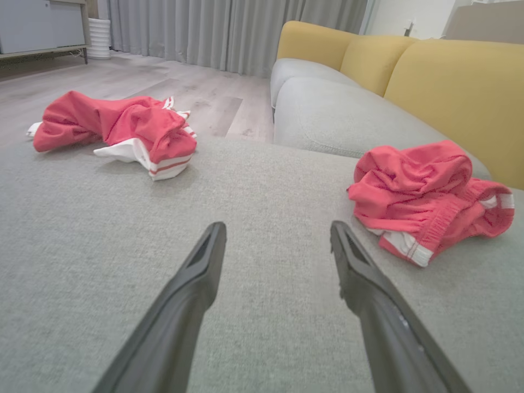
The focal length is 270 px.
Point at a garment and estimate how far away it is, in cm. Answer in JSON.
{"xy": [426, 206], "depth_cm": 23.7}
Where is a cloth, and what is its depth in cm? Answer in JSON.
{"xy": [147, 132], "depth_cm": 28.8}
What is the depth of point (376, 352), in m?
0.068
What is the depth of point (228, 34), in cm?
322.5
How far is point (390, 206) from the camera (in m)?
0.251
